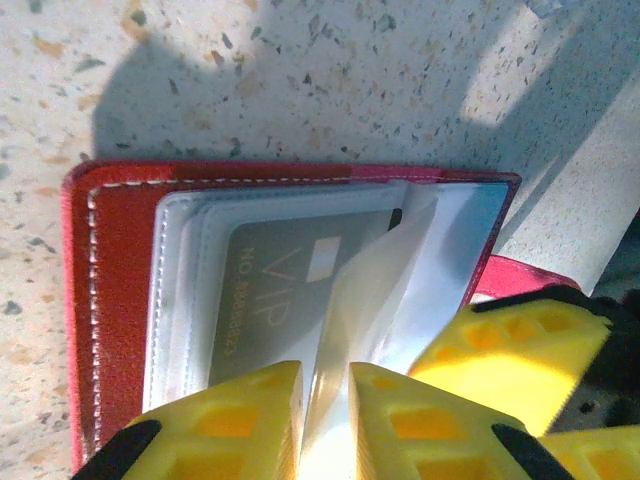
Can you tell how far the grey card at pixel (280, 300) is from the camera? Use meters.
about 0.085 meters
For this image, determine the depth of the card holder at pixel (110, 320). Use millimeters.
about 65 millimeters
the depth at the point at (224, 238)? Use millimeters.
about 69 millimeters
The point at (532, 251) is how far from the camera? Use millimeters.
about 245 millimeters
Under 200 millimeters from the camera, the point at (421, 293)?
yep
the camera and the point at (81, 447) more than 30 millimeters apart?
yep
